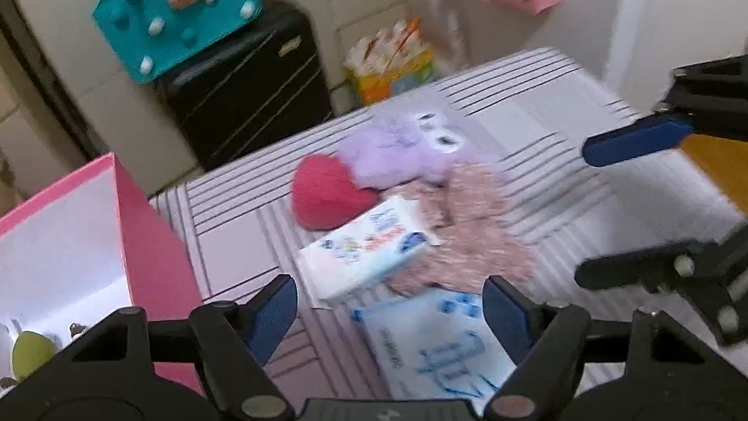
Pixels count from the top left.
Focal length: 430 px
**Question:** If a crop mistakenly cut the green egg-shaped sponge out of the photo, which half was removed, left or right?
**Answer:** left

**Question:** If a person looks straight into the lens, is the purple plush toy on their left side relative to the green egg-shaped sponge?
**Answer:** yes

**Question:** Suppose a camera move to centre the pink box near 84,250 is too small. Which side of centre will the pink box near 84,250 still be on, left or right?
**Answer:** left

